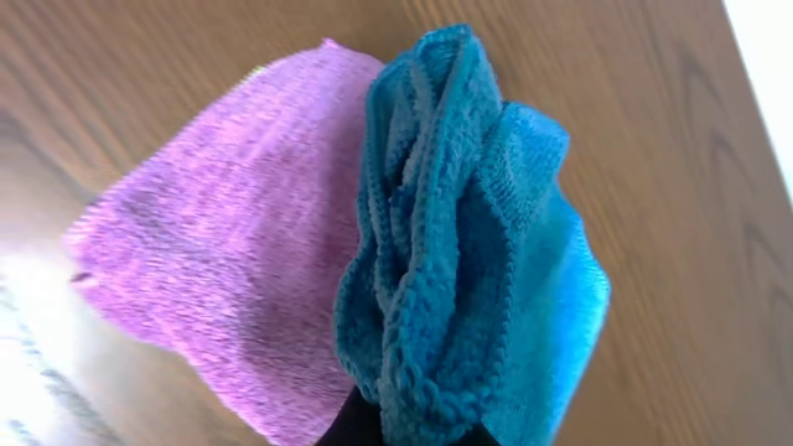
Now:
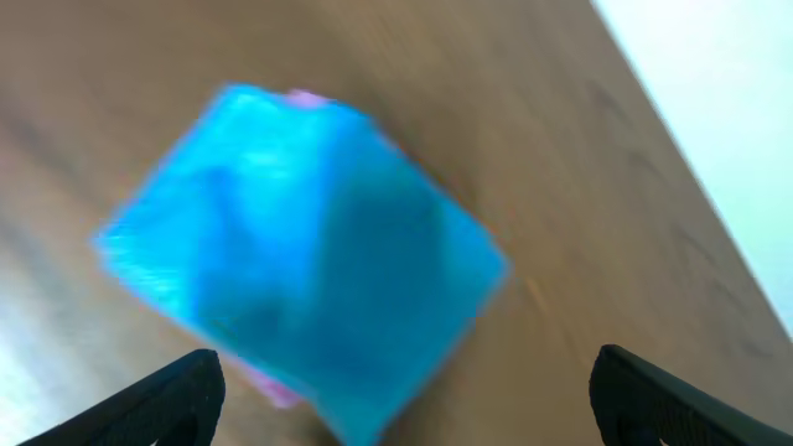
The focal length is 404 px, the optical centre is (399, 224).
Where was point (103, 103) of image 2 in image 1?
[62, 43]
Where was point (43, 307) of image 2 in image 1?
out of view
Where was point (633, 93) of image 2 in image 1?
[727, 58]
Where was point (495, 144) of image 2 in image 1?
[561, 117]
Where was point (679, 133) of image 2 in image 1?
[769, 109]
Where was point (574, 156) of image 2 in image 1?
[649, 136]
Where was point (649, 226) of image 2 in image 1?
[719, 221]
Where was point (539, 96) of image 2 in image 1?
[619, 57]
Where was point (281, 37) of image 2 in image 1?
out of view
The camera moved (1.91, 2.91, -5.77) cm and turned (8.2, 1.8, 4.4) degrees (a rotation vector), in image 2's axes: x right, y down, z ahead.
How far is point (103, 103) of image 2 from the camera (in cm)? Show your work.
In image 1: (62, 43)
Lens distortion: small
Corrected for the turn = (62, 43) rotated by (-8.2, -1.8, -4.4) degrees = (46, 130)
Parallax in x = 46 - 103 = -57 px
Pixels from centre = 46 - 399 = -353 px
Depth = (focal length · move right - pixels from centre · move ahead) / parallax = (404 · 1.91 - (-353) · (-5.77)) / (-57) = (771.64 - 2036.81) / (-57) = -1265.17 / (-57) = 22.2 cm
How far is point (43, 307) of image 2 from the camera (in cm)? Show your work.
In image 1: out of view, so can't triangulate
Depth by eye ≈ 20.1 cm
